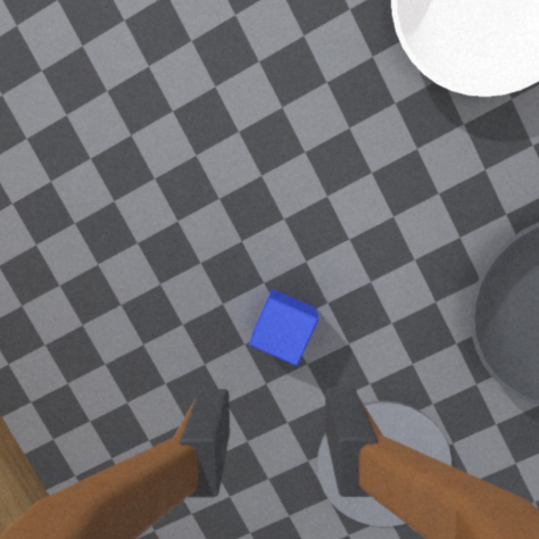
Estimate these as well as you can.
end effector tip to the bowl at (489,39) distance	0.315 m
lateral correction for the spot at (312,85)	right
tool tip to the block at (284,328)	0.202 m
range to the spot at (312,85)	0.343 m
